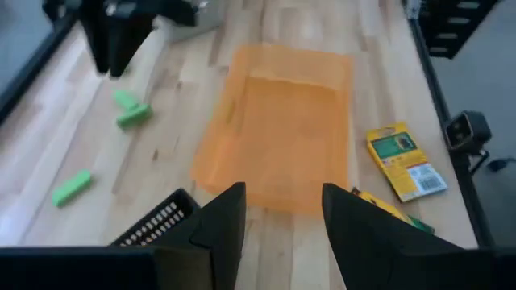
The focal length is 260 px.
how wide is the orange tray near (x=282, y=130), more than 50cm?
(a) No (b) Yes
(a) No
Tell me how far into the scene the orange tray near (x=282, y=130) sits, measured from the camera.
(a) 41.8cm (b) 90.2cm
(a) 41.8cm
